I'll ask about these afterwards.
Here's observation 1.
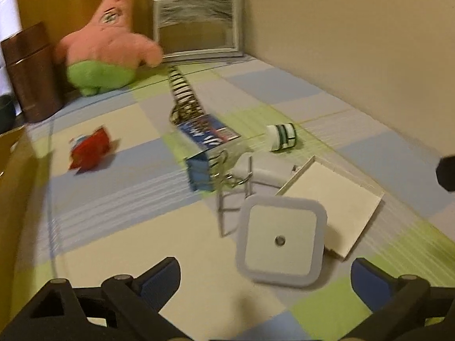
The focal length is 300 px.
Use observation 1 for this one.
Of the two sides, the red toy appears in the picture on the left.
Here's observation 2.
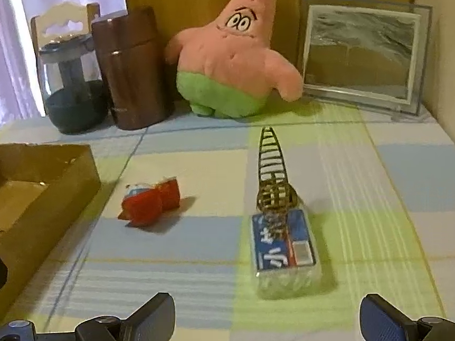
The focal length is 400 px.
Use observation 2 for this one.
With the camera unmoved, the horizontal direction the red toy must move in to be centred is right.
